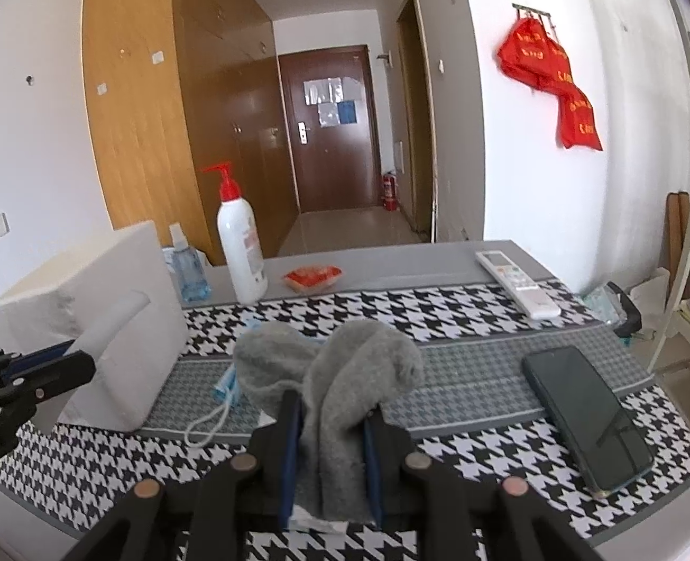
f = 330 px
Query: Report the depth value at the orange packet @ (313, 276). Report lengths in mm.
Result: About 450 millimeters
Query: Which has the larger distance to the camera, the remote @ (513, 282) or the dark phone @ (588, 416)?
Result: The remote
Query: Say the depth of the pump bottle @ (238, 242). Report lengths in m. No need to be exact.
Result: About 0.41 meters
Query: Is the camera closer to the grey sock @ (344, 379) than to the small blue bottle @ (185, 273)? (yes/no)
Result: Yes
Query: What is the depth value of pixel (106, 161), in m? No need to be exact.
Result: About 1.25 meters
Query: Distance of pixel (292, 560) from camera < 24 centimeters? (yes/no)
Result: Yes
